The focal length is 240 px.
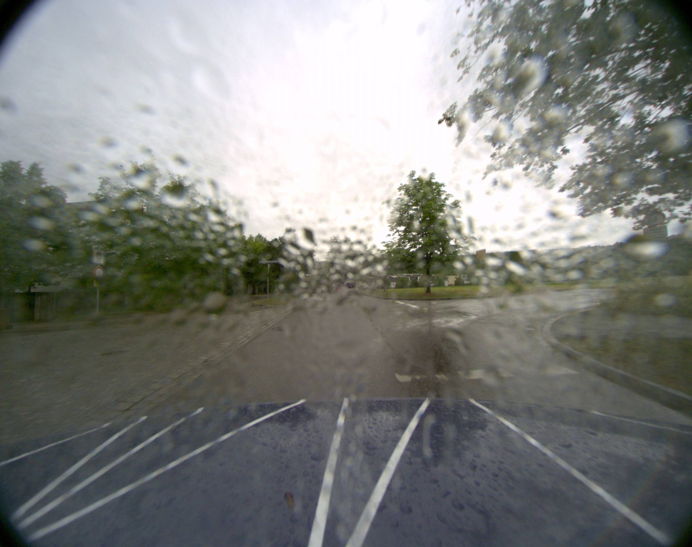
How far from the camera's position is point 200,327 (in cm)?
946

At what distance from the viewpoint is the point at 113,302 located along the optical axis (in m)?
14.3

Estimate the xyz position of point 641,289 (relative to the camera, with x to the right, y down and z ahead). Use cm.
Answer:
(1133, 51, 935)

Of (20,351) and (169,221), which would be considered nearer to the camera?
(20,351)

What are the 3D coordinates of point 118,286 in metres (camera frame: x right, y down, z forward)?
(-13.09, 0.59, 13.89)

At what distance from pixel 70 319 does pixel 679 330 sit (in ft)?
79.3

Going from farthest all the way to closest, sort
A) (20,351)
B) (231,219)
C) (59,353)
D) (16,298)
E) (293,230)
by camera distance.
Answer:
(293,230) → (231,219) → (16,298) → (20,351) → (59,353)

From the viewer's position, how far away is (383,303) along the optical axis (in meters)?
15.2

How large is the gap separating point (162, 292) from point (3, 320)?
18.5 feet

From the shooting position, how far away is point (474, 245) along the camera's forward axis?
17.6 metres

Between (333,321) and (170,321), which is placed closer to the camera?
(333,321)

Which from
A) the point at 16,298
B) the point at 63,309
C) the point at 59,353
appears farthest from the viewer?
the point at 16,298

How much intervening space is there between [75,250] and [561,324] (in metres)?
26.1

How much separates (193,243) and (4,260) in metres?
8.72

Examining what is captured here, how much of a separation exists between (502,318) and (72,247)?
2544cm

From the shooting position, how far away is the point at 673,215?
4.31 meters

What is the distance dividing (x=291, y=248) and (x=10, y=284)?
1713cm

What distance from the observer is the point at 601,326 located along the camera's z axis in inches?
265

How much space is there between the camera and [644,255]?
32.4ft

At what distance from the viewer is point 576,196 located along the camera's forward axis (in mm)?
5589

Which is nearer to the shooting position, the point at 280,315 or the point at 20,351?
the point at 20,351

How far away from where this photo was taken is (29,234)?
46.9ft

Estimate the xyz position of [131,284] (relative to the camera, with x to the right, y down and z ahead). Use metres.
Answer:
(-12.43, 0.45, 14.00)
